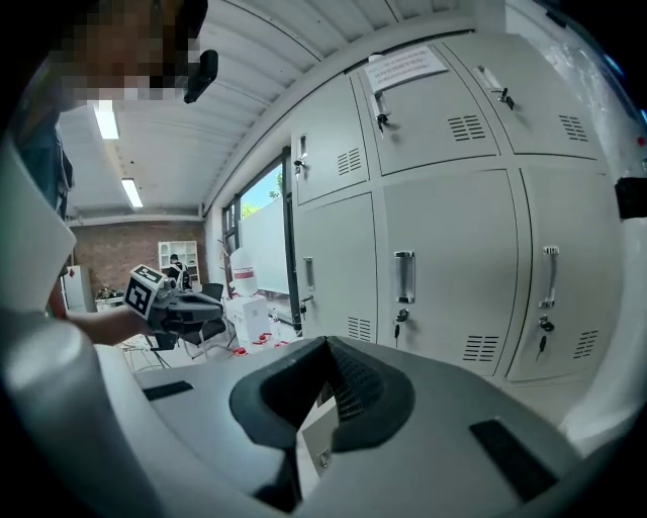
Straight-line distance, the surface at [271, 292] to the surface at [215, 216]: 266 cm.
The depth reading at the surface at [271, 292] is 226 cm.
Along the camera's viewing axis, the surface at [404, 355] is 8 cm out.
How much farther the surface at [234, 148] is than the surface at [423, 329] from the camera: 160 cm.
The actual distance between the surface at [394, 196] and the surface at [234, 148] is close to 277 cm.
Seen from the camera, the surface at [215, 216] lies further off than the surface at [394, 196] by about 292 cm.
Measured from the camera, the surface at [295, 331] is 170 cm away.
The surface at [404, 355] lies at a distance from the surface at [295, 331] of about 186 cm.
